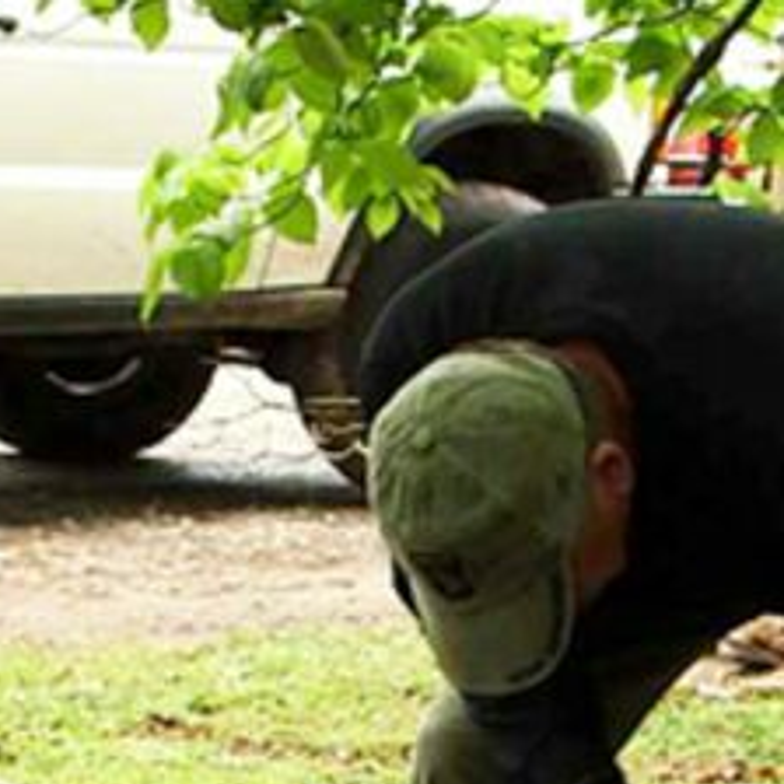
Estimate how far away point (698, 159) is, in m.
9.344
